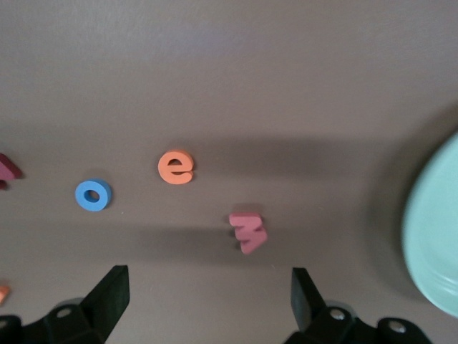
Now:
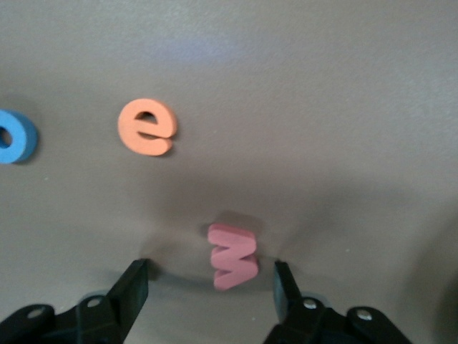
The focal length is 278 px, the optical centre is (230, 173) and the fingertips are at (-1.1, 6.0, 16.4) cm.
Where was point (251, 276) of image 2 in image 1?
[264, 240]
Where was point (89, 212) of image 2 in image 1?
[152, 226]
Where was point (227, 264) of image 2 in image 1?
[246, 236]
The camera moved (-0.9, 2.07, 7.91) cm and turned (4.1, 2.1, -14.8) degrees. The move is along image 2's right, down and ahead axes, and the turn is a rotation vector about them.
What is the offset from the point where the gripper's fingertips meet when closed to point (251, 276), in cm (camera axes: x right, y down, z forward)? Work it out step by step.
Match in image 1: (264, 240)
Lens distortion: small
Corrected for the turn = (264, 240) rotated by (-4.1, -2.1, 14.8) degrees = (233, 266)
Shift in x = 233 - 251 = -18 px
Pixels from centre = 233 - 230 = 3 px
Depth = (focal length * move right - pixels from centre * move ahead) / shift = (278 * (-0.9) - 3 * 7.91) / (-18) = (-250.2 - 23.73) / (-18) = -273.93 / (-18) = 15.2 cm
Right of the camera = (x - centre x) * depth / focal length = (251 - 230) * 15.2 / 278 = 1.1 cm
Down from the camera = (y - centre y) * depth / focal length = (276 - 173) * 15.2 / 278 = 5.6 cm
Offset = (right, down, depth) - fingertips = (1.1, 5.6, 15.2) - (-1.1, 6.0, 16.4) = (2.2, -0.4, -1.2) cm
Is that point where the fingertips would close? maybe
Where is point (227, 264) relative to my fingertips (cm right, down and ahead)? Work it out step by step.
Match in image 1: (246, 236)
Lens distortion: small
Corrected for the turn = (246, 236) rotated by (-4.1, -2.1, 14.8) degrees = (217, 258)
Shift in x = 217 - 227 = -10 px
Pixels from centre = 217 - 230 = -13 px
Depth = (focal length * move right - pixels from centre * move ahead) / shift = (278 * (-0.9) - (-13) * 7.91) / (-10) = (-250.2 - (-102.83)) / (-10) = -147.37 / (-10) = 14.7 cm
Right of the camera = (x - centre x) * depth / focal length = (227 - 230) * 14.7 / 278 = -0.2 cm
Down from the camera = (y - centre y) * depth / focal length = (264 - 173) * 14.7 / 278 = 4.8 cm
Offset = (right, down, depth) - fingertips = (-0.2, 4.8, 14.7) - (-1.1, 6.0, 16.4) = (0.9, -1.2, -1.7) cm
Is that point where the fingertips would close? maybe
